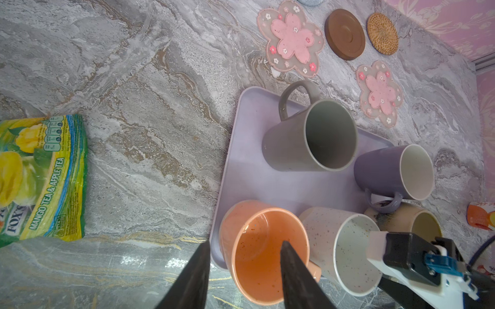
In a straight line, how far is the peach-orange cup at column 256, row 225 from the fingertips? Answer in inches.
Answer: I estimate 7.0in.
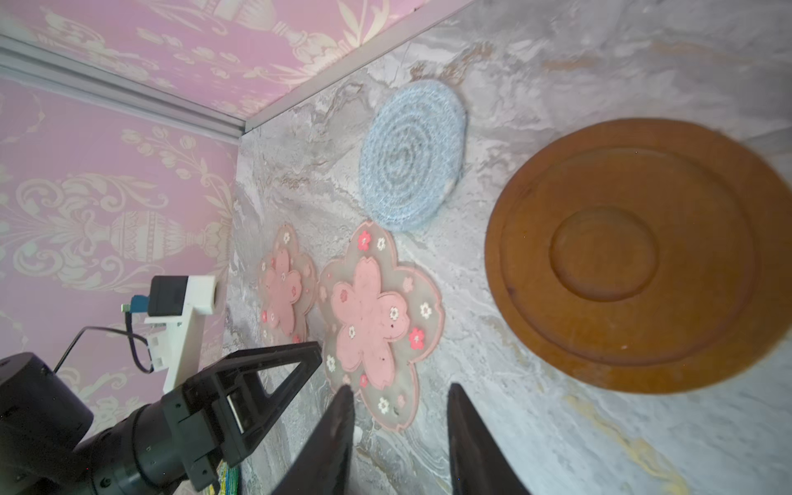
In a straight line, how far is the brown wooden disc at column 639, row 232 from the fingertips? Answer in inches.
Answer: I estimate 4.7in.
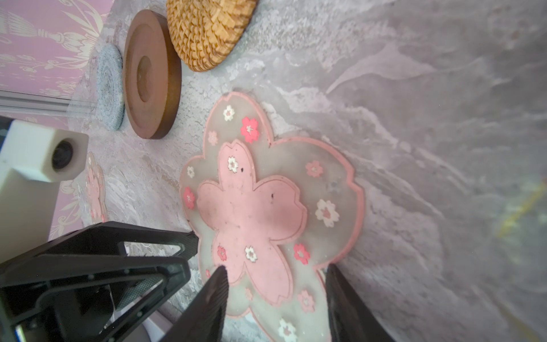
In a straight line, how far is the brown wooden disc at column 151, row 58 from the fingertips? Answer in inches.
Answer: I estimate 8.0in.
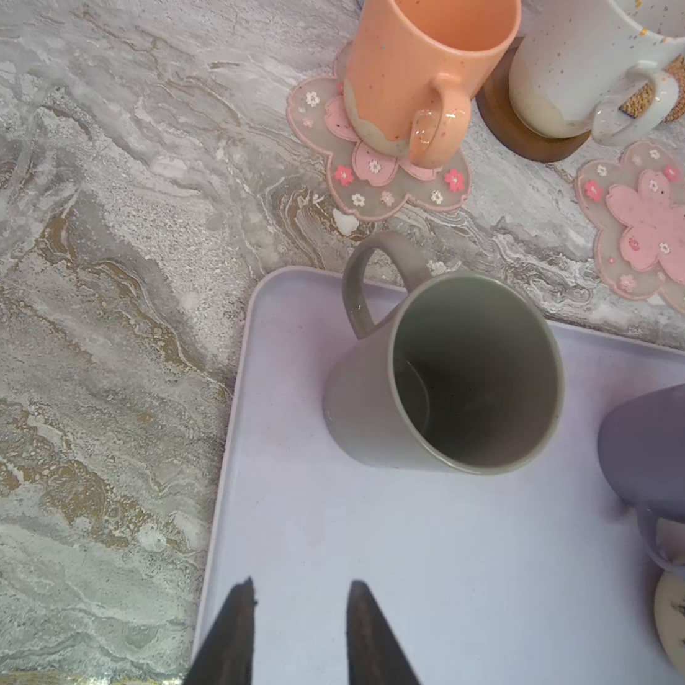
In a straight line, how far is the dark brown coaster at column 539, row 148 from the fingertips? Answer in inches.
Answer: I estimate 15.3in.
